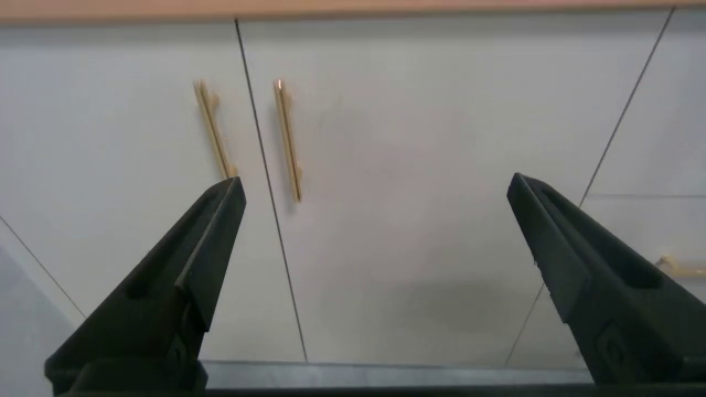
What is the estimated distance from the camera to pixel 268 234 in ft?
1.670

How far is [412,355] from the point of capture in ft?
2.409

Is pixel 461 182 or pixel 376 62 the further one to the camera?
pixel 461 182

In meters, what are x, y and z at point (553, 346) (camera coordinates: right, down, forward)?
(0.395, 0.282, 0.698)

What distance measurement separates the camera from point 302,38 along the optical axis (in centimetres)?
33.2

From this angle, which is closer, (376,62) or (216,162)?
(376,62)

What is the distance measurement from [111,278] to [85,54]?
387 millimetres

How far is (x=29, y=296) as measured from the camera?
1.973ft

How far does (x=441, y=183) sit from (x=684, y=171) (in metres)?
0.290

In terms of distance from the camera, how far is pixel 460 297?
59.9cm

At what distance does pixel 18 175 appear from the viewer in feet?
1.472

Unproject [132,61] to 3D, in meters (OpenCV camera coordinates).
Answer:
(-0.215, -0.139, 0.348)

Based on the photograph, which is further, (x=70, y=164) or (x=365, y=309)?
(x=365, y=309)

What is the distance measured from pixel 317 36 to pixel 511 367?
757 millimetres

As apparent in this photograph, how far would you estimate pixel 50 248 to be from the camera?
542 millimetres

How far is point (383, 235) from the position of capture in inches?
19.95

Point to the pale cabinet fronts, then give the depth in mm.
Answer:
(442, 165), 427 mm

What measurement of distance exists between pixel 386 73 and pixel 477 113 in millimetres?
107
